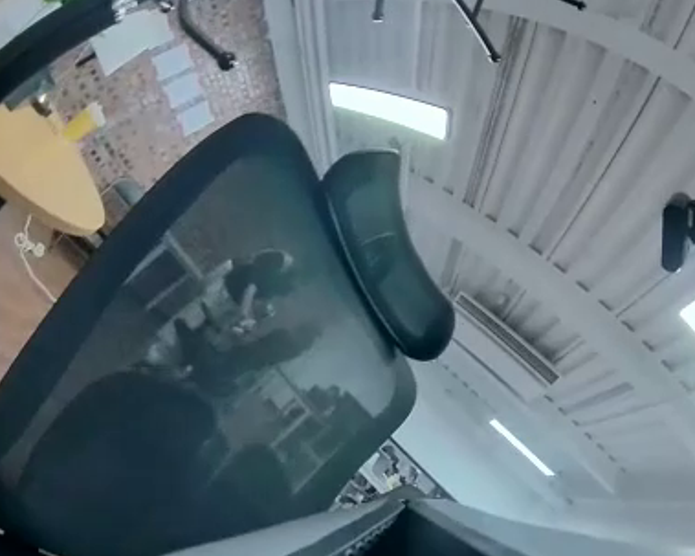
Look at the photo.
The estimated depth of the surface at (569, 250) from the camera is 167.3cm.
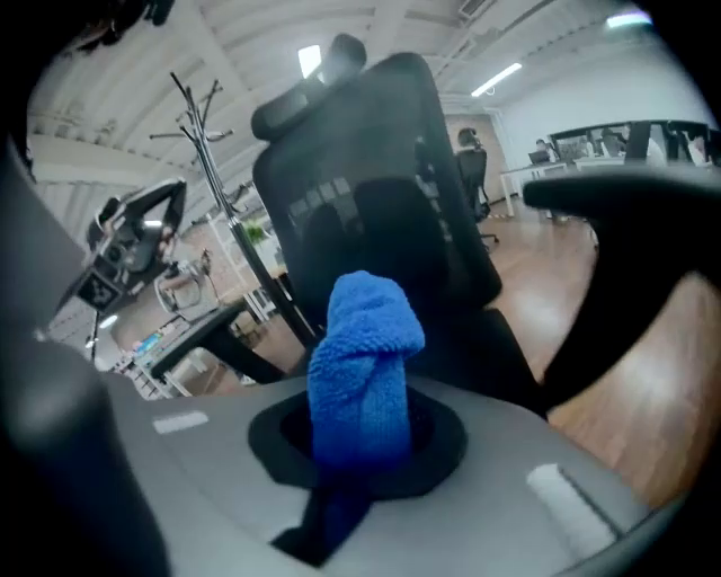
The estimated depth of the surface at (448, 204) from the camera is 24.4cm.
